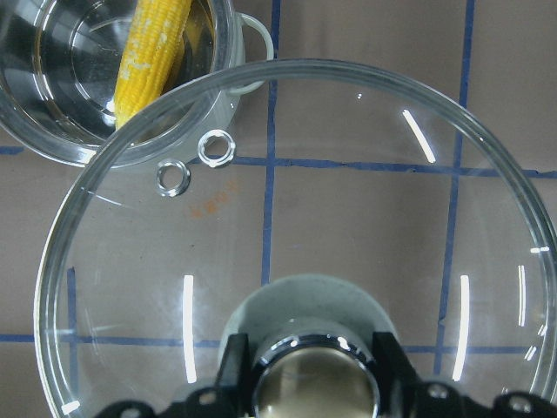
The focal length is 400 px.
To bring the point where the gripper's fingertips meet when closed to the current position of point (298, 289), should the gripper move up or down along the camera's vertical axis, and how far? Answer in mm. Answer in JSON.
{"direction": "up", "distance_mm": 27}

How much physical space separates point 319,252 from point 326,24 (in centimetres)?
27.8

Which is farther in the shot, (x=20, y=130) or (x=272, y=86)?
(x=272, y=86)

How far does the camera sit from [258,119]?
49.5 cm

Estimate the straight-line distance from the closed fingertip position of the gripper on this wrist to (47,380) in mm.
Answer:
123

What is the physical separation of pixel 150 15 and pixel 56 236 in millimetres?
280

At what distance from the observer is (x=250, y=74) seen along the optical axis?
0.184m

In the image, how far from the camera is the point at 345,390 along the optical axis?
0.403 feet

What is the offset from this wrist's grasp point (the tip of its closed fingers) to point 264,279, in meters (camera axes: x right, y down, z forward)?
(-0.032, 0.032, 0.356)

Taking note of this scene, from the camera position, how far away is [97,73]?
441 mm

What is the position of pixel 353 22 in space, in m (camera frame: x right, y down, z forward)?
(0.088, -0.224, 0.486)

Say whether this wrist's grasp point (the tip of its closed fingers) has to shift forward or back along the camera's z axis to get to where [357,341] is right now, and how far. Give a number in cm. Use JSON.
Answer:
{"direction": "back", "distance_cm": 3.0}

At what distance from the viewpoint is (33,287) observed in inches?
20.07

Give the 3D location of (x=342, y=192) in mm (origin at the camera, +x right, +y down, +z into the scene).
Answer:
(78, -21, 509)

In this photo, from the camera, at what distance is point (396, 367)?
0.127 meters

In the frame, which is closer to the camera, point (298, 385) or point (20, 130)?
point (298, 385)

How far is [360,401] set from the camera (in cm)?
12.3

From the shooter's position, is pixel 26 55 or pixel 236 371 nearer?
pixel 236 371

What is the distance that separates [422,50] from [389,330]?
0.437 m

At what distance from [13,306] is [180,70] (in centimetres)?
36.7

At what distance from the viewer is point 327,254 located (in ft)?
1.699

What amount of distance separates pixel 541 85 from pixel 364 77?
43.8 centimetres

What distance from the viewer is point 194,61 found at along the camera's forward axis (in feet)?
1.433

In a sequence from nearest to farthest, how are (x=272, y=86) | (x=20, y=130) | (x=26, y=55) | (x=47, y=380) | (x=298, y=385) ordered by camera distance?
1. (x=298, y=385)
2. (x=47, y=380)
3. (x=20, y=130)
4. (x=26, y=55)
5. (x=272, y=86)

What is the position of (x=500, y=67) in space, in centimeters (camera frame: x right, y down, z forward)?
(27.2, -17.5, 49.8)

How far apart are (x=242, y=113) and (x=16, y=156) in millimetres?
280

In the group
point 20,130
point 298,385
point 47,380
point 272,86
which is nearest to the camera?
point 298,385
